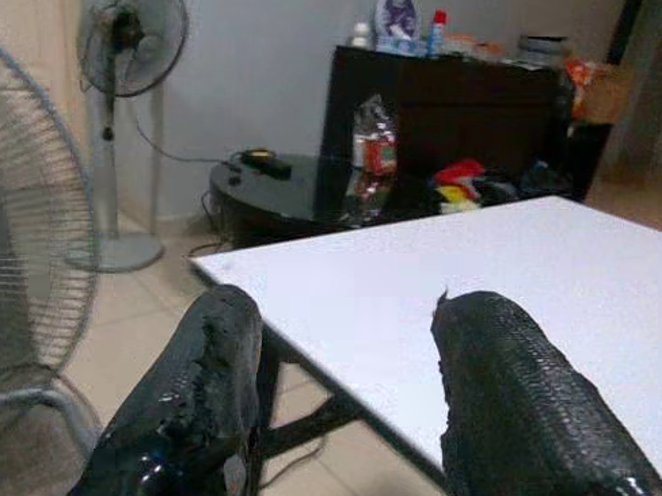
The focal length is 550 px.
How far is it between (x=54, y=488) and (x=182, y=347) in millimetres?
579

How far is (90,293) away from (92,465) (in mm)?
533

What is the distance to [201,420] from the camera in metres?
0.062

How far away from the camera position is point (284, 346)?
0.420 meters

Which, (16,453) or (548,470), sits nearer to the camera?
(548,470)

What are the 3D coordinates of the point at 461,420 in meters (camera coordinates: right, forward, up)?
(0.020, 0.082, -0.026)

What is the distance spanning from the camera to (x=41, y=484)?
0.534m

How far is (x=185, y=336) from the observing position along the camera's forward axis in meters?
0.076

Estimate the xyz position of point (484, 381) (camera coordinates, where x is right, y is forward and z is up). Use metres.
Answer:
(0.021, 0.075, -0.018)

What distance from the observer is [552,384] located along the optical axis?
6.6 cm

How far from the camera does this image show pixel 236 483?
0.221 ft

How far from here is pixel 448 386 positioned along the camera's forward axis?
0.093m

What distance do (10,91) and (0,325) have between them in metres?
0.210

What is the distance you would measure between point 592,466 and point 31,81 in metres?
0.544

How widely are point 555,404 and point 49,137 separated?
529mm

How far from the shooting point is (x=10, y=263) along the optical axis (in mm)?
486

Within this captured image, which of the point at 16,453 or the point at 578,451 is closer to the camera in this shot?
the point at 578,451

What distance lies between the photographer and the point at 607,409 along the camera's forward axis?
0.213 feet

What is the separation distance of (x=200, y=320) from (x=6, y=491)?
587 millimetres

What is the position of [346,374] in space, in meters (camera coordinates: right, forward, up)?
(0.011, 0.388, -0.090)
